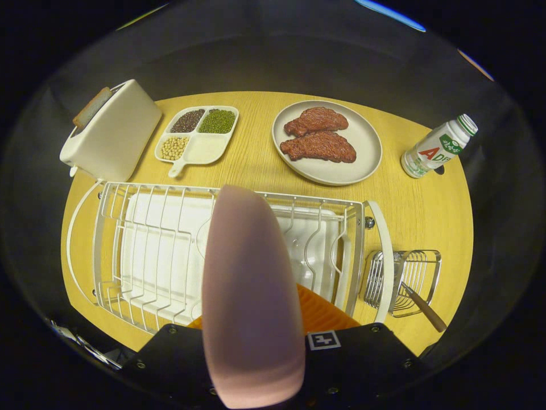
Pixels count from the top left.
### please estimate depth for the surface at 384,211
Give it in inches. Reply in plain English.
The surface at 384,211 is at a depth of 11in.

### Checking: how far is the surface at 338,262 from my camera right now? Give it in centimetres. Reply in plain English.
Measured from the camera, the surface at 338,262 is 26cm away.

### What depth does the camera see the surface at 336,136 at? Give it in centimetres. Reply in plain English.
The z-distance from the camera to the surface at 336,136 is 31cm.

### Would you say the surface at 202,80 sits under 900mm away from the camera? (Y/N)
Y.

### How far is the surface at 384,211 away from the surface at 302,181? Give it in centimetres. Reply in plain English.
From the surface at 384,211 to the surface at 302,181 it is 16cm.

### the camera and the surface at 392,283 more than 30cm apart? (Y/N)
N.

